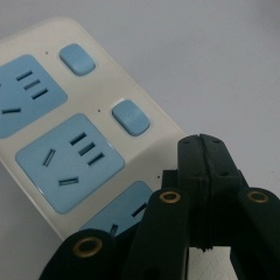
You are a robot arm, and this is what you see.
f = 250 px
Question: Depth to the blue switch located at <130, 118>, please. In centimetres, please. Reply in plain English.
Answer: In this image, the depth of the blue switch located at <130, 118> is roughly 12.0cm.

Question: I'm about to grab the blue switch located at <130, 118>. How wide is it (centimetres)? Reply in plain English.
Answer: A gripper closing on the blue switch located at <130, 118> needs an opening of about 1.2cm.

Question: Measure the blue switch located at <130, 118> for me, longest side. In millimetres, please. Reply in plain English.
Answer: The true length of the blue switch located at <130, 118>, not its pixel size, is 19mm.

